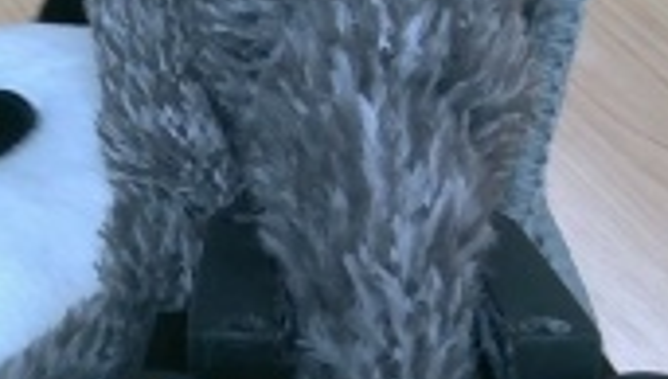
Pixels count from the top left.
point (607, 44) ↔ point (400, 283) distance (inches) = 6
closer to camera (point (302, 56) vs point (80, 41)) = point (302, 56)
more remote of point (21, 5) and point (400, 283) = point (21, 5)
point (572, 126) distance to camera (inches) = 9
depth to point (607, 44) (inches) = 9
